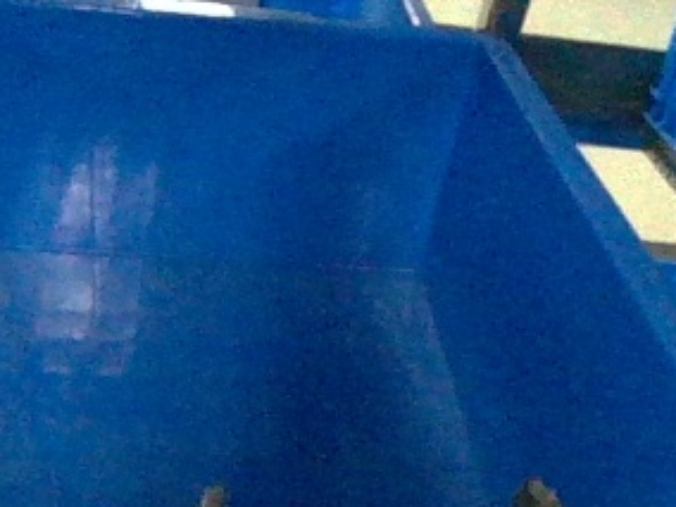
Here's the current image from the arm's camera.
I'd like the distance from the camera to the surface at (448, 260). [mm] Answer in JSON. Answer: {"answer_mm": 609}
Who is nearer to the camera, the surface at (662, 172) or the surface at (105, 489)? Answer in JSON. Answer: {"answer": "surface at (105, 489)"}
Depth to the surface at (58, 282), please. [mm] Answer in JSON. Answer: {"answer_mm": 606}
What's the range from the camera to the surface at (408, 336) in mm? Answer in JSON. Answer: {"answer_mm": 607}
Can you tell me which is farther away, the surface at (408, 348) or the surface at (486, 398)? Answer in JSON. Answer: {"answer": "surface at (408, 348)"}
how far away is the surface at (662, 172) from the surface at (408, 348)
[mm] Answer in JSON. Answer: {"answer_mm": 540}
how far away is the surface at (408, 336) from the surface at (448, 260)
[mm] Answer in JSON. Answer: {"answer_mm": 54}
